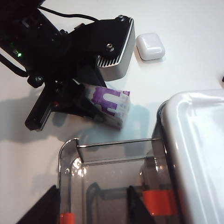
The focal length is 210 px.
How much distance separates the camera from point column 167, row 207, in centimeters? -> ~13.6 cm
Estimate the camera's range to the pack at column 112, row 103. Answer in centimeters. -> ~26.5 cm
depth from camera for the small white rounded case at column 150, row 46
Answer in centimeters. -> ~36.7 cm
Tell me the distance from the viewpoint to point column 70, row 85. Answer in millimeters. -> ~231 mm
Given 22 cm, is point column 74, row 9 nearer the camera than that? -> No
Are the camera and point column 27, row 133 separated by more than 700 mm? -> No
